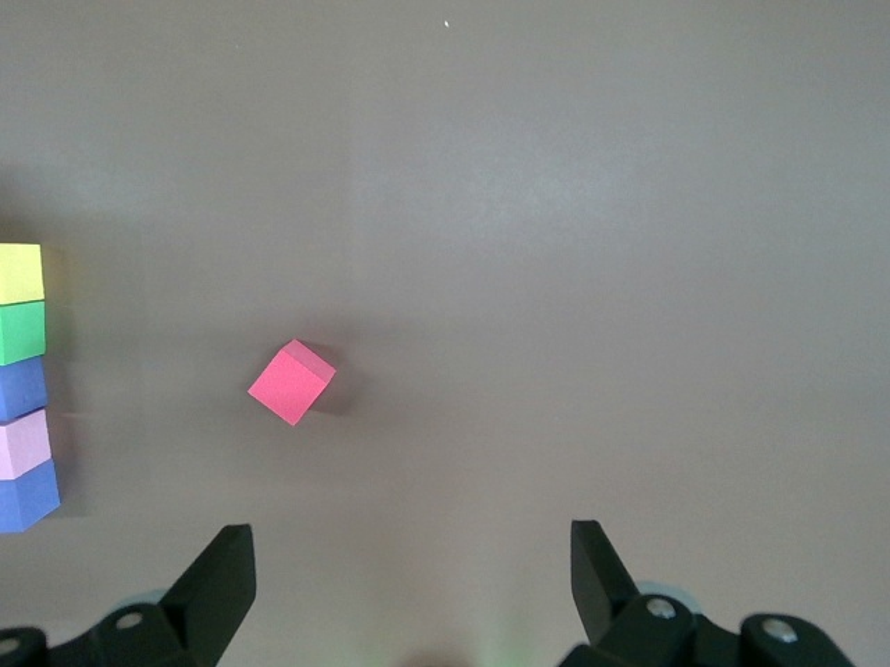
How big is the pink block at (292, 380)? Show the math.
Actual size ≈ 7.6 cm
Opposite edges: (271, 409), (314, 353)
Size in the image = sqrt((314 - 271)^2 + (409 - 353)^2) = 71 px
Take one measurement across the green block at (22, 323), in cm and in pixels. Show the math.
Actual size ≈ 5.9 cm
Opposite edges: (22, 303), (22, 359)
Size in the image = 359 - 303 = 56 px
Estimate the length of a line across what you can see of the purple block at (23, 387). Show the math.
Actual size ≈ 5.9 cm
Opposite edges: (23, 360), (23, 414)
Size in the image = 414 - 360 = 54 px
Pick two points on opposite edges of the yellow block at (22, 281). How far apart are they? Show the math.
Actual size ≈ 6.0 cm
Opposite edges: (22, 245), (22, 302)
Size in the image = 302 - 245 = 57 px
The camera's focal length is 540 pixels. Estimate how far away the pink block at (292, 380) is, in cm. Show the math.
Distance from the camera = focal length * actual size / size in the image = 540 * 7.6 / 71 = 57.8 cm
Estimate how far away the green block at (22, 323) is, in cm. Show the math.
Distance from the camera = focal length * actual size / size in the image = 540 * 5.9 / 56 = 56.9 cm
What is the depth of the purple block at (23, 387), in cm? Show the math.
Distance from the camera = focal length * actual size / size in the image = 540 * 5.9 / 54 = 59.0 cm
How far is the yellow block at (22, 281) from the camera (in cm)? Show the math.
Distance from the camera = focal length * actual size / size in the image = 540 * 6.0 / 57 = 56.8 cm
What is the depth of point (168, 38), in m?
0.554
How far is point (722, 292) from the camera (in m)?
0.621
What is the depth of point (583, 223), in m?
0.602
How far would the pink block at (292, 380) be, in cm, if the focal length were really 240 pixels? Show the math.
Distance from the camera = focal length * actual size / size in the image = 240 * 7.6 / 71 = 25.7 cm
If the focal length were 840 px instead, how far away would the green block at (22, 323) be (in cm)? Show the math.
Distance from the camera = focal length * actual size / size in the image = 840 * 5.9 / 56 = 88.5 cm
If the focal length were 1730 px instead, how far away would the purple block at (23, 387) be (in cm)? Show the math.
Distance from the camera = focal length * actual size / size in the image = 1730 * 5.9 / 54 = 189.0 cm
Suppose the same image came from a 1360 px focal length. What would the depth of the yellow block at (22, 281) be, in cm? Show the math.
Distance from the camera = focal length * actual size / size in the image = 1360 * 6.0 / 57 = 143.2 cm
